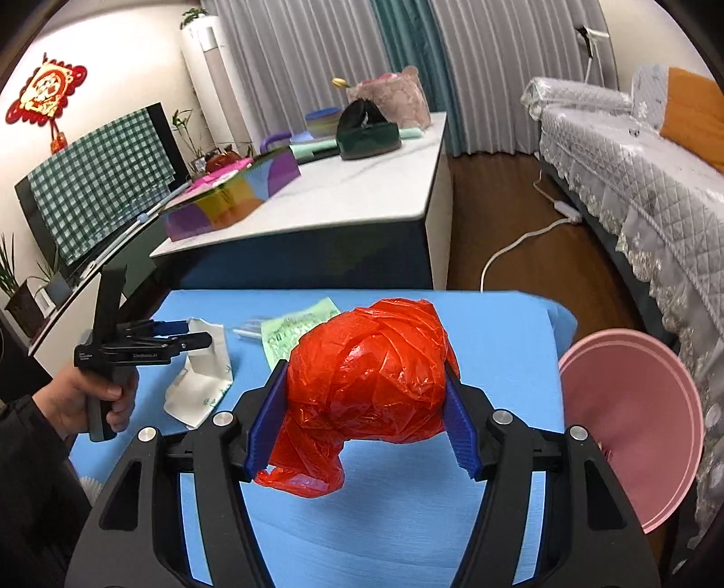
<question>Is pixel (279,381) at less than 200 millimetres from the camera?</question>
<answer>yes</answer>
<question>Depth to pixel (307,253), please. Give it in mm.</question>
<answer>346 millimetres</answer>
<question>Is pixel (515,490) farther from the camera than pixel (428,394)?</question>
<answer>no</answer>
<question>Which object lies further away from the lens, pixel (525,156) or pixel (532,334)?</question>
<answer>pixel (525,156)</answer>
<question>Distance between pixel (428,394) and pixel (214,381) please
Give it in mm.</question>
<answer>295 millimetres</answer>
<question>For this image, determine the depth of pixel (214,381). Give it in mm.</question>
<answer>295 millimetres</answer>
